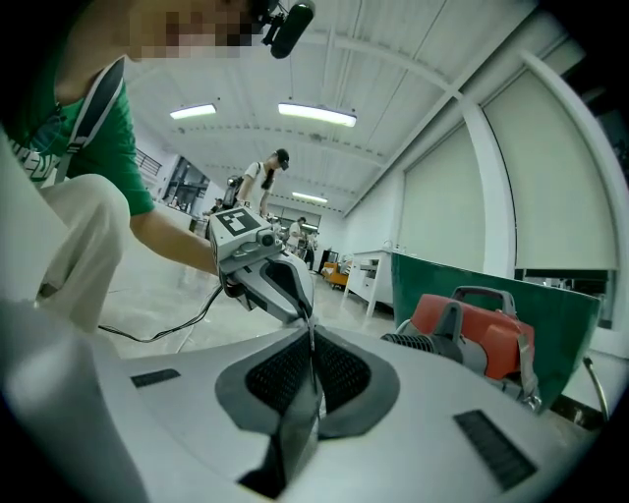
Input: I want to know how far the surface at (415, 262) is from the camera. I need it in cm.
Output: 68.0
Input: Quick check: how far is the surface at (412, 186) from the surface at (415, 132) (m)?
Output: 0.883
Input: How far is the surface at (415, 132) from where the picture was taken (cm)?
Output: 160.4
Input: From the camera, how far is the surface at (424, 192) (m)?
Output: 1.821
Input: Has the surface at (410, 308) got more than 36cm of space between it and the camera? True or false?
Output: True
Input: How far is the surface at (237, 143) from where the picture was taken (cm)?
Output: 303.1
